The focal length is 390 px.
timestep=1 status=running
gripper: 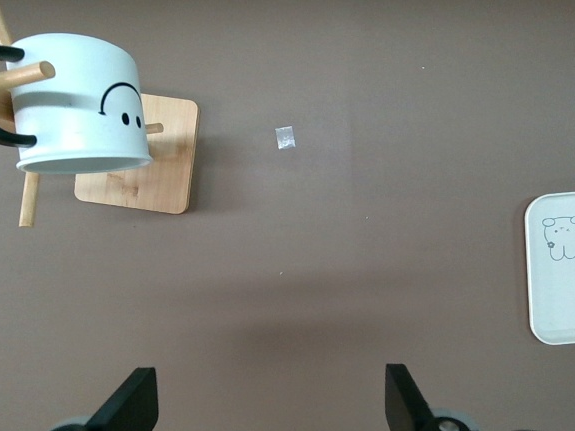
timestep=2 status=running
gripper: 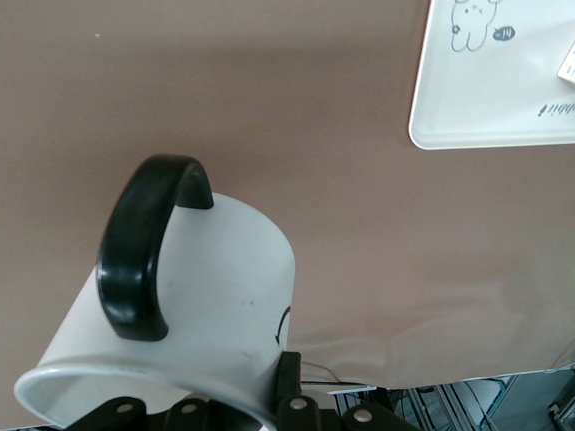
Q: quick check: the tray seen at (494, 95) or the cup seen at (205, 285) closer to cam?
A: cup
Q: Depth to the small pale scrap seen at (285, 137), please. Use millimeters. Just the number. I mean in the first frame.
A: 550
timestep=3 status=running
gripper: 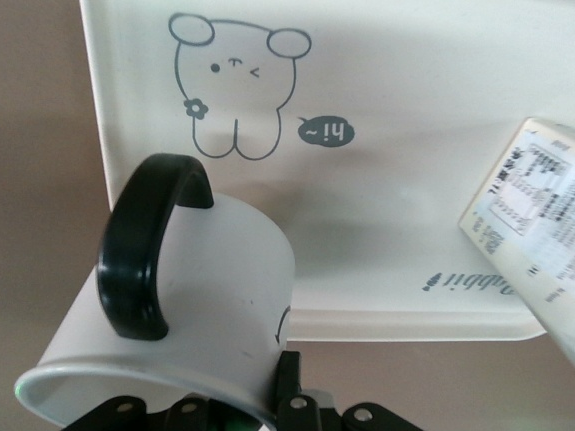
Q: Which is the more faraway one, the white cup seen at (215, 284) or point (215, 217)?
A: point (215, 217)
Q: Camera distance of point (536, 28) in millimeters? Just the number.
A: 174
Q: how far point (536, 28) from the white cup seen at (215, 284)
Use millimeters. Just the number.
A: 180
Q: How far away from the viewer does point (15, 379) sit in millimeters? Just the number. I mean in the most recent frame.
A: 267
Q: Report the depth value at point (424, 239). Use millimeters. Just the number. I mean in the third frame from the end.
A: 548
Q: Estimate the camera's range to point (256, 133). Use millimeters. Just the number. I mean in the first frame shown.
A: 551
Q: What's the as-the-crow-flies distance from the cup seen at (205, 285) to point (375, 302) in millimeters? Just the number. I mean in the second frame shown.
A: 593
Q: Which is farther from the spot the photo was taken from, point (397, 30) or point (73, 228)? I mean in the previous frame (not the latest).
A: point (73, 228)
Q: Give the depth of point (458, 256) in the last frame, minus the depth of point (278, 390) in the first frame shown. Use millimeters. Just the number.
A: -316
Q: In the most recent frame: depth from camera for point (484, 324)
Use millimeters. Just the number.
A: 280
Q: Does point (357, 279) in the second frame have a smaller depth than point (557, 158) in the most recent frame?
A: no
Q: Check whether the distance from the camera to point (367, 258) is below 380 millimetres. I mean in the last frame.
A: yes
